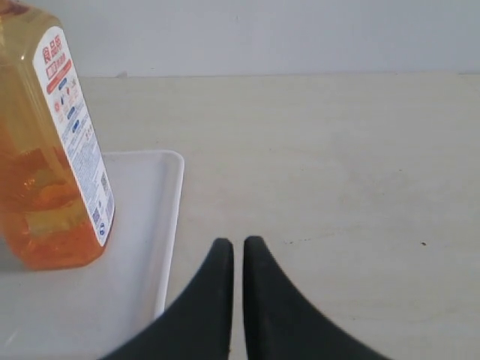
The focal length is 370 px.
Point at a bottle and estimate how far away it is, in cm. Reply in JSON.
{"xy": [57, 204], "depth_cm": 27.8}
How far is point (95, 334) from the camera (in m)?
0.28
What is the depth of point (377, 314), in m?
0.28
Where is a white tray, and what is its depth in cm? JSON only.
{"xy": [77, 313], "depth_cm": 29.0}
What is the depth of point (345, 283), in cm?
30.7
